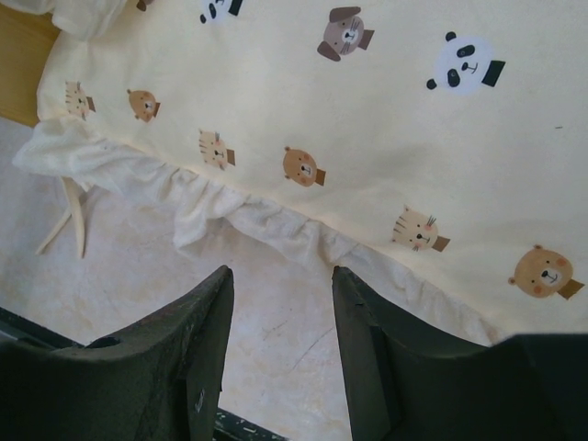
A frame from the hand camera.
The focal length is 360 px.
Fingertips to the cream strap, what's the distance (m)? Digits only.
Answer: 0.425
